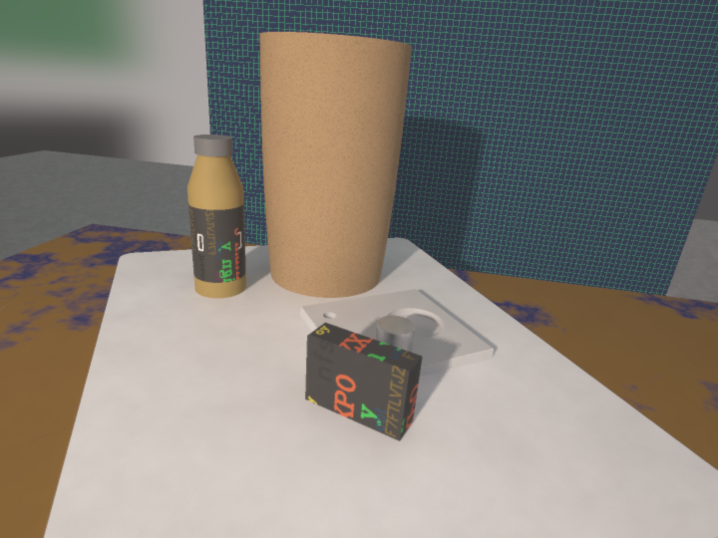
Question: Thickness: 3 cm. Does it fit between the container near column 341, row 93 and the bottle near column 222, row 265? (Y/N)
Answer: N

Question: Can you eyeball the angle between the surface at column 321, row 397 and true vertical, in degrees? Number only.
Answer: 0

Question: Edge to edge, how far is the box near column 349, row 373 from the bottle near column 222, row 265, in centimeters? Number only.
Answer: 15

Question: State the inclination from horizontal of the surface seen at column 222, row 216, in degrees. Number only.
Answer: 90

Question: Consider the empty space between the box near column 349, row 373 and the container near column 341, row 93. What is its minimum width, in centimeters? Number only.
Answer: 12

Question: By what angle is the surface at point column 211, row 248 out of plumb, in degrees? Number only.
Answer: 0

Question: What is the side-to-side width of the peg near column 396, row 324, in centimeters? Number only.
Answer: 3

